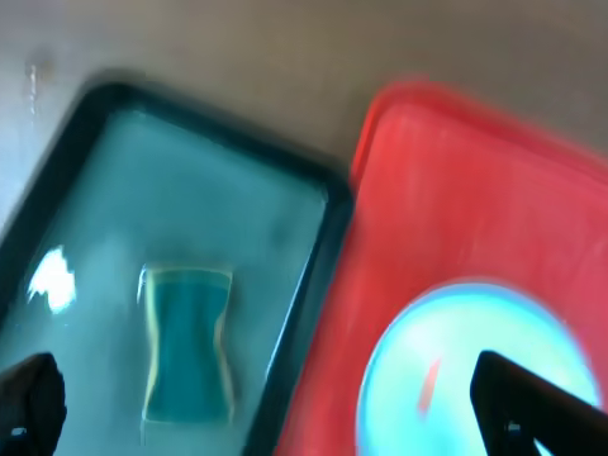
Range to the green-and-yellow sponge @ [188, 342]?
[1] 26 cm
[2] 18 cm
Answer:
1
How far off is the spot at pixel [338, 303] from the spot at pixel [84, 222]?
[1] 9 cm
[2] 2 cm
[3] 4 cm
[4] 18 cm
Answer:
4
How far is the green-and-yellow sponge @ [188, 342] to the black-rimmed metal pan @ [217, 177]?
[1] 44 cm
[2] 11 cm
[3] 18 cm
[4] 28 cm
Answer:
2
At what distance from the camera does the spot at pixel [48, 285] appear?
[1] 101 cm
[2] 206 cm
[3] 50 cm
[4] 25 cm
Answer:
4
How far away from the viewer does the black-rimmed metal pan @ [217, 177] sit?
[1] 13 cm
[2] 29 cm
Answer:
2
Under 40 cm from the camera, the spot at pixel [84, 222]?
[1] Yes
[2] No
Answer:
1
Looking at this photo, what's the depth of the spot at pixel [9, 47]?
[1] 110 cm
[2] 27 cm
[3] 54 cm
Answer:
2
